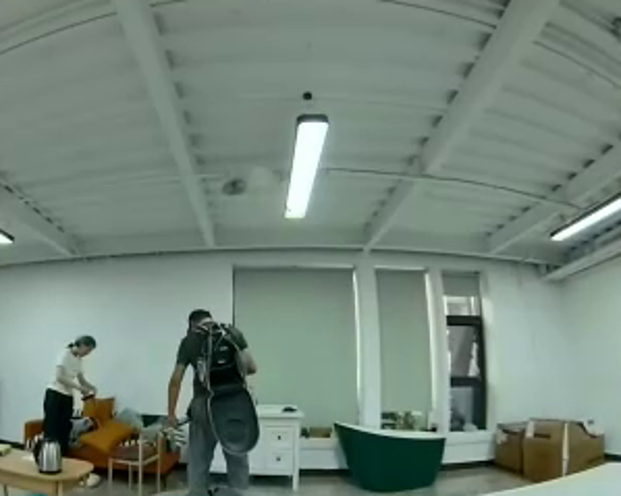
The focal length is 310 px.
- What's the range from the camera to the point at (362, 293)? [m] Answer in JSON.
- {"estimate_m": 4.10}
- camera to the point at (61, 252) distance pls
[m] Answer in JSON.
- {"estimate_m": 3.15}
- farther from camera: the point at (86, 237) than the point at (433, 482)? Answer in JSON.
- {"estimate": true}
